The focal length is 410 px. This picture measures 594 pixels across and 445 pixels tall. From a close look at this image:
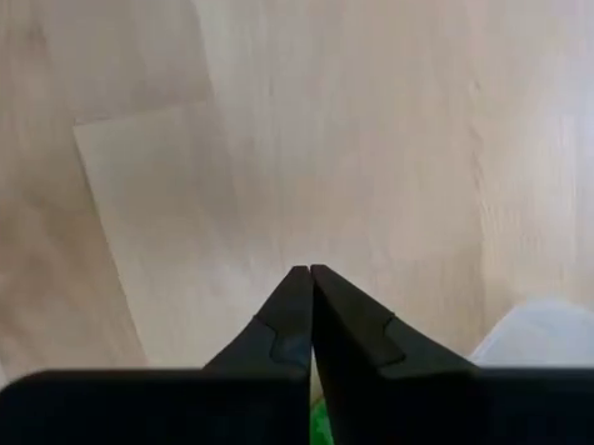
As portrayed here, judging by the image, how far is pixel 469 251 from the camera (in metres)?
0.174

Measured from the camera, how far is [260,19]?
0.436 feet

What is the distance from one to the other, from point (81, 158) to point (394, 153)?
0.362ft

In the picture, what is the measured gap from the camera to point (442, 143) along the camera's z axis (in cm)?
16.0

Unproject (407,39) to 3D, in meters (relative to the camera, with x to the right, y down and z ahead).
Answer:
(0.039, -0.065, 0.147)

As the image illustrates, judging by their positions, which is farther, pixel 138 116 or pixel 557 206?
pixel 557 206

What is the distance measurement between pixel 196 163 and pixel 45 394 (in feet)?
0.362

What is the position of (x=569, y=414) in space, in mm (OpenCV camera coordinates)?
(24, 17, 38)

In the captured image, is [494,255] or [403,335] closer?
[403,335]

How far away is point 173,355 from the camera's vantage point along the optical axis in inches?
5.95

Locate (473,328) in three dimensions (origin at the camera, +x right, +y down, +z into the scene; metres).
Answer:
(0.076, 0.046, 0.184)

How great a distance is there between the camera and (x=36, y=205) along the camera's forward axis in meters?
0.127

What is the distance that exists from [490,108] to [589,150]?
5.1cm

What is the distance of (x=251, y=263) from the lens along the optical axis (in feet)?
0.495

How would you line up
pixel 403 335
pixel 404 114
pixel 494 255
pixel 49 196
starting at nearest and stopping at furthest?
pixel 403 335
pixel 49 196
pixel 404 114
pixel 494 255

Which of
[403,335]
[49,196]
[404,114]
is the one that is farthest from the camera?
[404,114]

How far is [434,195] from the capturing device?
164 mm

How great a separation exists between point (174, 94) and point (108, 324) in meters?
0.085

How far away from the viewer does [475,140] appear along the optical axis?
0.536 feet

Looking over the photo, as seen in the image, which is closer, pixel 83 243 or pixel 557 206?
pixel 83 243

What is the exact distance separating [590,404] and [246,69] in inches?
4.97

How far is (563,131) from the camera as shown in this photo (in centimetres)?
17.2

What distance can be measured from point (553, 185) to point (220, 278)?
0.142 m
